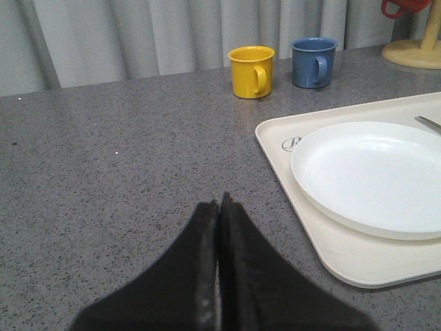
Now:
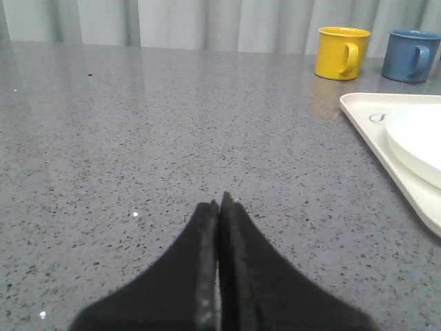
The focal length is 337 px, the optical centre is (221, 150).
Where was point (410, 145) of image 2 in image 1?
[314, 173]
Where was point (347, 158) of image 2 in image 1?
[265, 201]
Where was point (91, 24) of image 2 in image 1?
[3, 76]
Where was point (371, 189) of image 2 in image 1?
[285, 231]
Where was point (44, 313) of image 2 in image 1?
out of view
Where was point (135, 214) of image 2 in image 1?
hidden
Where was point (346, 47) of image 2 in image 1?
[255, 71]
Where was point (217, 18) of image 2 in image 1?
[132, 48]
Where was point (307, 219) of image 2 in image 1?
hidden
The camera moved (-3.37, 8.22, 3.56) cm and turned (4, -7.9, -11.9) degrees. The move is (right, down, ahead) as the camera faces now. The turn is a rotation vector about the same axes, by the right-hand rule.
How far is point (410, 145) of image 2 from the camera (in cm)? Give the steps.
Match in image 1: (314, 173)
Lens distortion: small
Corrected for the turn = (314, 173) rotated by (-4, 7.9, 11.9) degrees = (357, 223)
Parallax in y = 223 - 145 = 78 px
Pixels from centre = 223 - 150 = 73 px
Depth = (focal length * move down - pixels from centre * move ahead) / parallax = (337 * 8.22 - 73 * 3.56) / 78 = (2770.14 - 259.88) / 78 = 2510.26 / 78 = 32.2 cm
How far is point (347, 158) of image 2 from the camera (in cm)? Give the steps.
Match in image 1: (265, 201)
Lens distortion: small
Corrected for the turn = (265, 201) rotated by (-4, 7.9, 11.9) degrees = (299, 240)
Parallax in y = 240 - 158 = 82 px
Pixels from centre = 240 - 150 = 90 px
Depth = (focal length * move down - pixels from centre * move ahead) / parallax = (337 * 8.22 - 90 * 3.56) / 82 = (2770.14 - 320.4) / 82 = 2449.74 / 82 = 29.9 cm
